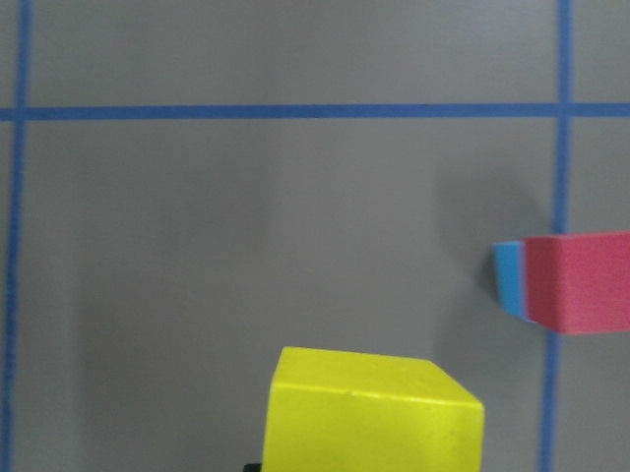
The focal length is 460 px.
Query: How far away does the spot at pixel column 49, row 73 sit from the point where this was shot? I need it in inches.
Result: 13.4 inches
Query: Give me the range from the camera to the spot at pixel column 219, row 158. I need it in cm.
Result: 33.4 centimeters
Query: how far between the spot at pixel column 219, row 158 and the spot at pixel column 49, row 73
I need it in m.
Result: 0.144 meters
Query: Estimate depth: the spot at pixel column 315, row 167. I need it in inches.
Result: 13.0 inches
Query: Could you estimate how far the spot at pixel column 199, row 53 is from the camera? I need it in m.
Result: 0.334 meters
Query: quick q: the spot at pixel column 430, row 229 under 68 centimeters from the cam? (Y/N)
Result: Y
